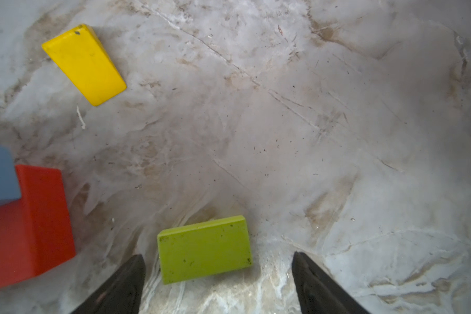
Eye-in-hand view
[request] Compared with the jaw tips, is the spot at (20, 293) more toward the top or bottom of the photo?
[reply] bottom
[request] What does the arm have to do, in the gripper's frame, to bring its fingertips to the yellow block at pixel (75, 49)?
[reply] left by 9.3 centimetres / up by 9.9 centimetres / forward by 7.6 centimetres
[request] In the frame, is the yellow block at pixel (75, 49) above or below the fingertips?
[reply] above
